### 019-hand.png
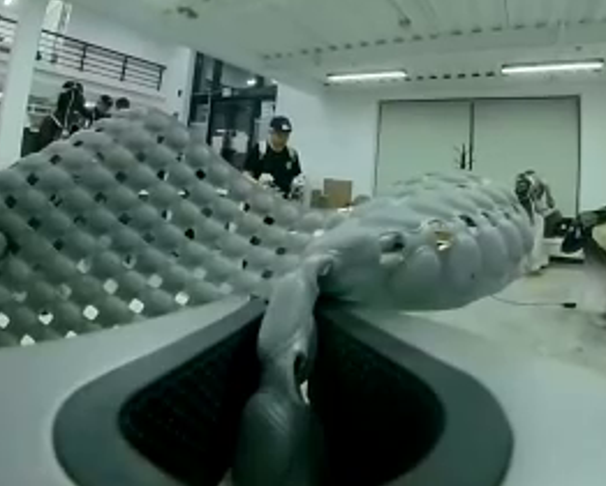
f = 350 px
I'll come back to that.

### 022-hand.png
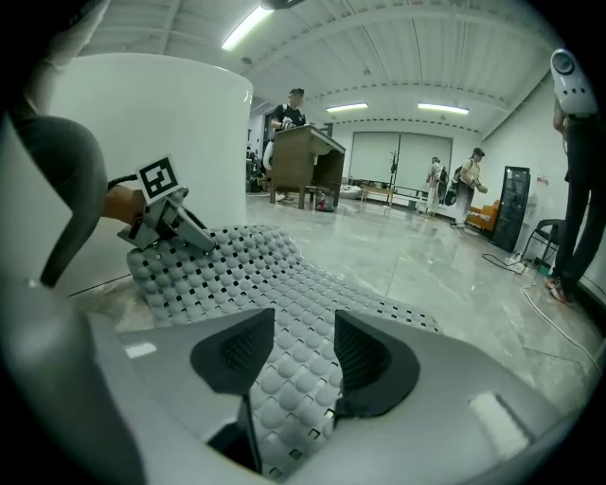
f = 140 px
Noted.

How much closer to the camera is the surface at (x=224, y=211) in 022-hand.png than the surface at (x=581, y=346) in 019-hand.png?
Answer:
1.86 meters
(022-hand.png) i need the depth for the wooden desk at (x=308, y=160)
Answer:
1.14 meters
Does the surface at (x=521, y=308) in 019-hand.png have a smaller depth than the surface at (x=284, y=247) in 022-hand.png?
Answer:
no
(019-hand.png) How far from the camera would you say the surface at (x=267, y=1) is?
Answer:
2.47 meters
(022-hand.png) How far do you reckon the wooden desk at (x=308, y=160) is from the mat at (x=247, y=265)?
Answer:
1.14 meters
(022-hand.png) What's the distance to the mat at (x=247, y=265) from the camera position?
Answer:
0.29 meters
